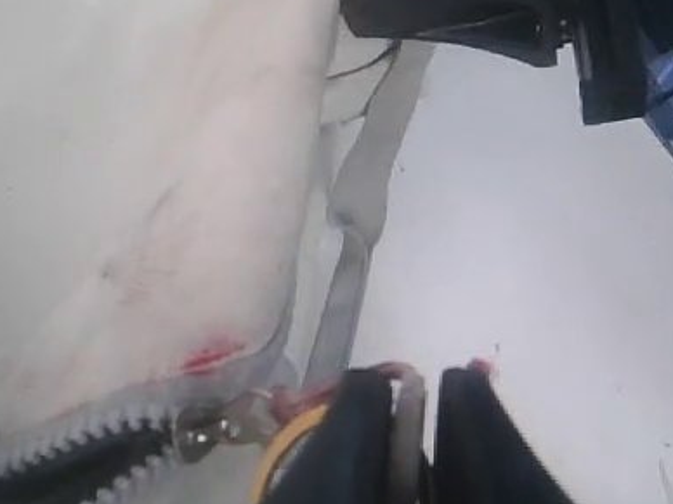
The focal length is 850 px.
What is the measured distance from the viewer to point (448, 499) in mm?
89

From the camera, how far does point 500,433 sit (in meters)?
0.096

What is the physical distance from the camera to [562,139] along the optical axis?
0.680 m

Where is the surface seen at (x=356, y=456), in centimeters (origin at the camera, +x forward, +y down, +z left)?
(9.1, 2.1, -0.2)

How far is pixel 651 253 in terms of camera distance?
2.257 feet

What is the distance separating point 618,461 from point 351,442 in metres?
0.504

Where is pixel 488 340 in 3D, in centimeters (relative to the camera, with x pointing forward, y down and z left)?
(52.6, 5.5, -9.4)

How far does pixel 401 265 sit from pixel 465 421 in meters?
0.412

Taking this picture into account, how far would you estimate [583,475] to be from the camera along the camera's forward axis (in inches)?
20.67

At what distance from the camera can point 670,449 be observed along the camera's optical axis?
0.588 metres

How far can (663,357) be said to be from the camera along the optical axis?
2.076ft

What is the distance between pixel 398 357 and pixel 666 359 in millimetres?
265

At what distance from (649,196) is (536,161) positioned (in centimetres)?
14.7

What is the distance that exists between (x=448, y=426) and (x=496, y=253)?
480mm

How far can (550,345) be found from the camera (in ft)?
1.837

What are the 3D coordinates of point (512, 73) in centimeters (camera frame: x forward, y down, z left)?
(67.8, -14.5, -14.3)

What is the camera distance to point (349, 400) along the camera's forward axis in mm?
103
